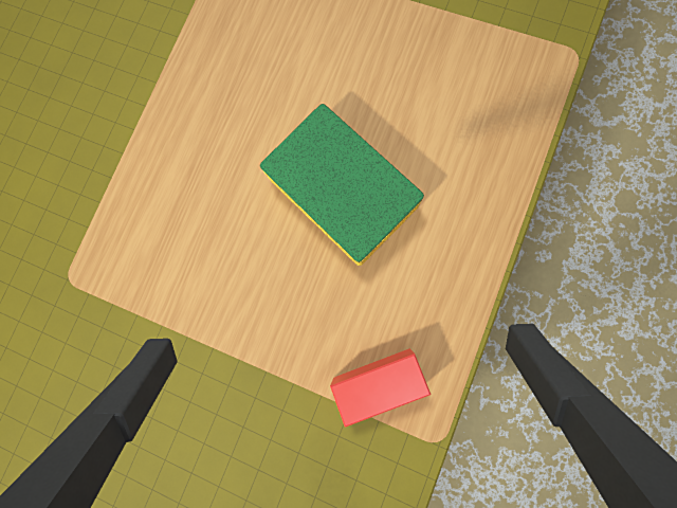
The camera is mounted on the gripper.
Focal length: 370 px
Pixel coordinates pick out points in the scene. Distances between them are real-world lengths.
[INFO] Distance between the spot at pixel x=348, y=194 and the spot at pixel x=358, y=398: 14.9cm
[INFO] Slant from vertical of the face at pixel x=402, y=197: 90°
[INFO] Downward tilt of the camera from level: 81°
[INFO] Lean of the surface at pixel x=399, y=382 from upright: 90°
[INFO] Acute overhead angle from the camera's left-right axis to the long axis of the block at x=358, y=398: 21°
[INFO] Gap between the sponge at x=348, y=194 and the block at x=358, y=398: 7.6cm
